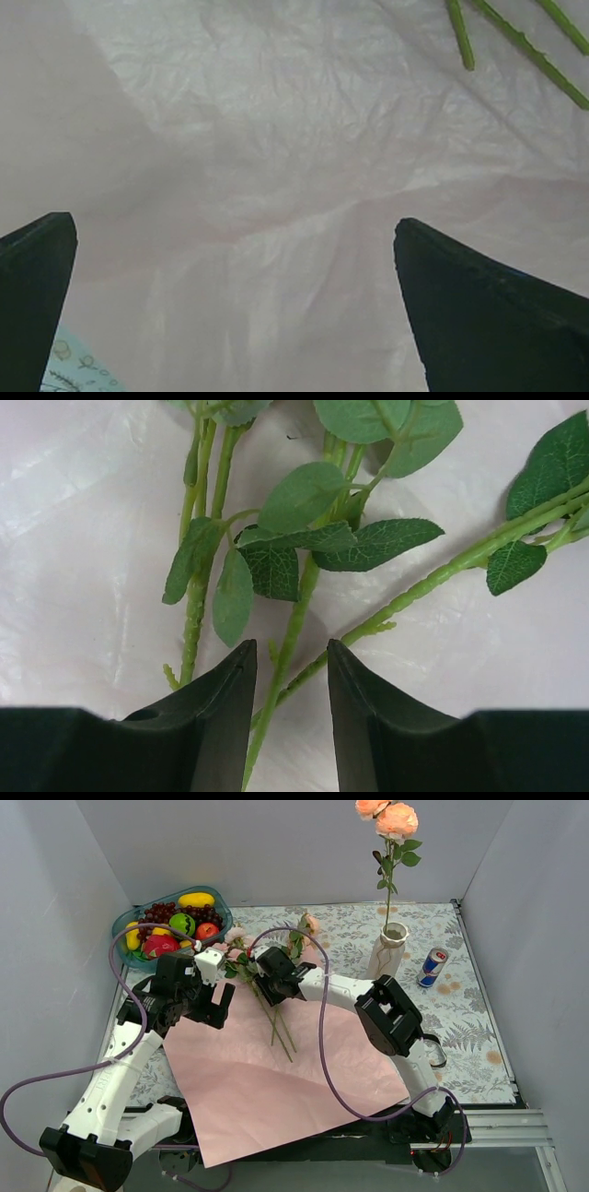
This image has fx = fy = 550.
**How far off is the paper @ 221,101 from whoever took this picture? Tell me briefly.**
It's roughly 32.2 cm from the lens.

